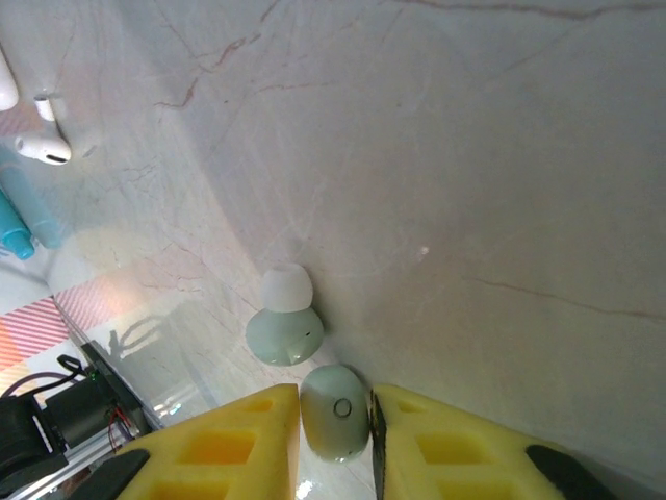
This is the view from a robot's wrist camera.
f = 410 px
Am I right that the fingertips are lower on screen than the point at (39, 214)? yes
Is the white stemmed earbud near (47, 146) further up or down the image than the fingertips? up
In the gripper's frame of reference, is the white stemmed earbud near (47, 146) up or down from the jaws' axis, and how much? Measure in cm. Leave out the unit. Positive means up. 3.1
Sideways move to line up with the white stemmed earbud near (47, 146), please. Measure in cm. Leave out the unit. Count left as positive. 13.9
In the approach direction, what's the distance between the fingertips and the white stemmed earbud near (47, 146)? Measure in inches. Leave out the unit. 5.2
